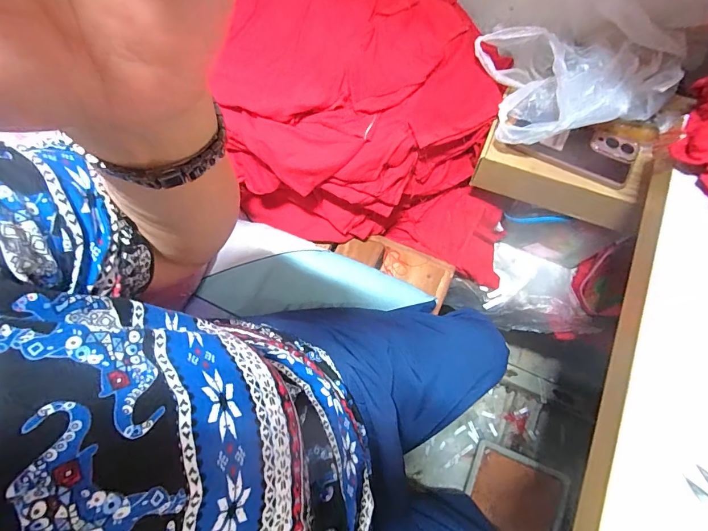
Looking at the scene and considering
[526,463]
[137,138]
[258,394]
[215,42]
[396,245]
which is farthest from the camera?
[526,463]

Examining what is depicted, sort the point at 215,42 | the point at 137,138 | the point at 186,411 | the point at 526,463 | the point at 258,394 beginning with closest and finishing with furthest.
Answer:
1. the point at 215,42
2. the point at 137,138
3. the point at 186,411
4. the point at 258,394
5. the point at 526,463

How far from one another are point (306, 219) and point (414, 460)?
67.1 cm

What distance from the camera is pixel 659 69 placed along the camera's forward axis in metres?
0.473

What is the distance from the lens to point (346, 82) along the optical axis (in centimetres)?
49.5

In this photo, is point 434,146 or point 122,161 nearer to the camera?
point 122,161

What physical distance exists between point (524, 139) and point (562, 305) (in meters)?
0.322

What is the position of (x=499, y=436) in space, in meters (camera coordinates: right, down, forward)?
(0.364, 0.427, 0.939)

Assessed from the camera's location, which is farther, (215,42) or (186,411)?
(186,411)

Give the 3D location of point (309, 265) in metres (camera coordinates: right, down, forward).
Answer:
(-0.070, -0.001, 0.586)

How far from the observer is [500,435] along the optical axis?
94.1 centimetres

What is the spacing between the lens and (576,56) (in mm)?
474

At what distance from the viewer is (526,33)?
0.476 meters

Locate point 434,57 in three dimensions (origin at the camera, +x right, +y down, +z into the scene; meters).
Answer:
(0.108, -0.280, 0.504)

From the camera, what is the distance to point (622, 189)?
0.493 m

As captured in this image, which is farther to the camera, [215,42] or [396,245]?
[396,245]

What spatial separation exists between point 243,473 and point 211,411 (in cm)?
3.8

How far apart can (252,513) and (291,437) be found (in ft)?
0.151

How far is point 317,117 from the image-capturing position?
0.517 m

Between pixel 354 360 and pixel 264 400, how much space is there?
0.229 m

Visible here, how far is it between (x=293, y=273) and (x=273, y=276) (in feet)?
0.102

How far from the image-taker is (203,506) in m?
0.188

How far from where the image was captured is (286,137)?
0.522 metres
